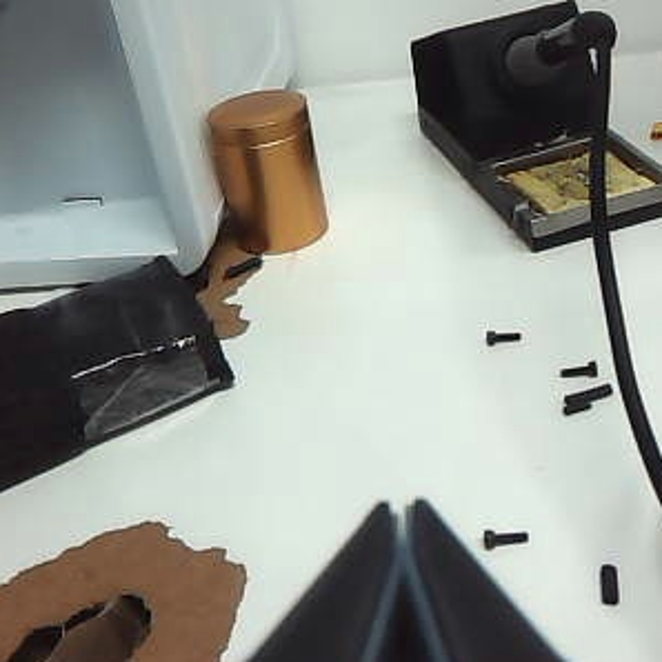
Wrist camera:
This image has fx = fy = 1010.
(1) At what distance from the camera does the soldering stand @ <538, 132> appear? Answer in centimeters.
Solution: Around 51.2 centimeters.
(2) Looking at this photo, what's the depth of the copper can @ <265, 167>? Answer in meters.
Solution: It's 0.450 meters away.
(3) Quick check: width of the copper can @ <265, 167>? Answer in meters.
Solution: Maybe 0.044 meters.
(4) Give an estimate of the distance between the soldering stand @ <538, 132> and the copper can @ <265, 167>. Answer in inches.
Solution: It's about 5.8 inches.
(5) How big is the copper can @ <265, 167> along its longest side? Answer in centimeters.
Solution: It measures roughly 7.5 centimeters.
